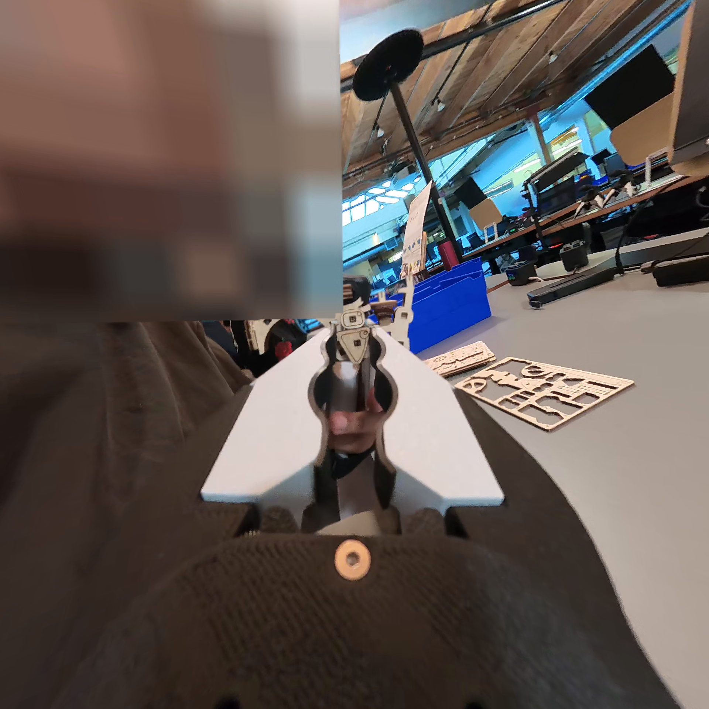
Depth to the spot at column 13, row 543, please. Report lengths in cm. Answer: 13.6
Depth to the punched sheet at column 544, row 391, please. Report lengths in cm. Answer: 30.1
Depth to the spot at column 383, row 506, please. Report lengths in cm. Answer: 25.5
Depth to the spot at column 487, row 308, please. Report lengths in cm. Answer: 65.8
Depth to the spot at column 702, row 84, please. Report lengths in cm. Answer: 35.2
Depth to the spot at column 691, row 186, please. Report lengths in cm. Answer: 140.2
